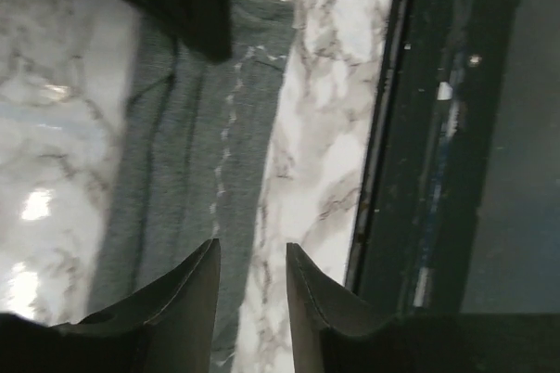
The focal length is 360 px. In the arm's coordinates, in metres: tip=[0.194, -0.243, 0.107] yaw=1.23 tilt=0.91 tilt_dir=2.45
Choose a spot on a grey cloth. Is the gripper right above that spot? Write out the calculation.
Grey cloth: at (200, 115)
Where the gripper would land: (204, 233)
Gap right in the picture ~ -0.003 m
Gap up in the picture ~ 0.069 m
Picture right, in the arm's axes = (cos(yaw), sin(yaw)) = (cos(1.23), sin(1.23)) = (0.334, 0.942)
Picture up, in the arm's axes = (-sin(yaw), cos(yaw)) = (-0.942, 0.334)
Move = gap right * picture right + gap up * picture up = -0.003 * (0.334, 0.942) + 0.069 * (-0.942, 0.334) = (-0.066, 0.020) m
New position = tip + move = (0.194, -0.243) + (-0.066, 0.020) = (0.128, -0.223) m
Distance to move = sqrt((-0.066)**2 + 0.020**2) = 0.069 m
Lined up (within 0.02 m)? 0.069 >= 0.02, so no
